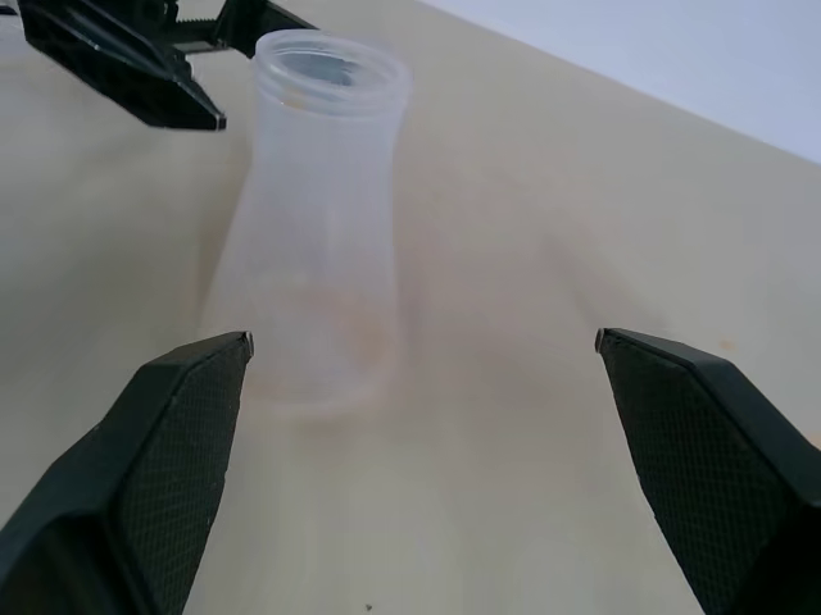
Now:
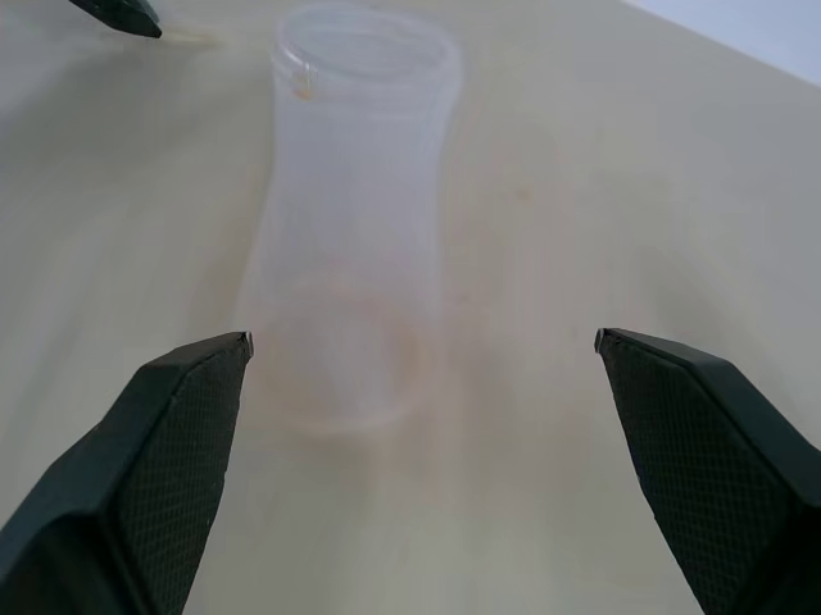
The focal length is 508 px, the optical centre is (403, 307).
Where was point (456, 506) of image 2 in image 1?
[409, 471]
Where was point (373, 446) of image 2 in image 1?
[327, 432]
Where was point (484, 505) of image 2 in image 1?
[432, 465]
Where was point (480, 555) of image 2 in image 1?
[437, 506]
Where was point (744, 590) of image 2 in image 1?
on the gripper
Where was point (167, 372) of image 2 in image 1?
on the gripper
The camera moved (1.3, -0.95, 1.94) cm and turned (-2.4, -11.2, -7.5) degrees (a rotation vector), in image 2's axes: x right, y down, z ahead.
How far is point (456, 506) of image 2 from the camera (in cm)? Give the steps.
Match in image 1: (409, 471)
Lens distortion: small
Without the rotation = (409, 471) rotated by (2.4, 11.2, 7.5) degrees = (488, 456)
Shift in y = 456 - 506 = -50 px
Pixels from centre = 456 - 307 = 149 px
Depth = (focal length * move down - pixels from centre * move ahead) / shift = (508 * (-0.95) - 149 * 1.94) / (-50) = (-482.6 - 289.06) / (-50) = -771.66 / (-50) = 15.4 cm
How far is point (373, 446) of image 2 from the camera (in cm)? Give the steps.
Match in image 1: (327, 432)
Lens distortion: small
Without the rotation = (327, 432) rotated by (2.4, 11.2, 7.5) degrees = (413, 404)
Shift in y = 404 - 446 = -42 px
Pixels from centre = 404 - 307 = 97 px
Depth = (focal length * move down - pixels from centre * move ahead) / shift = (508 * (-0.95) - 97 * 1.94) / (-42) = (-482.6 - 188.18) / (-42) = -670.78 / (-42) = 16.0 cm
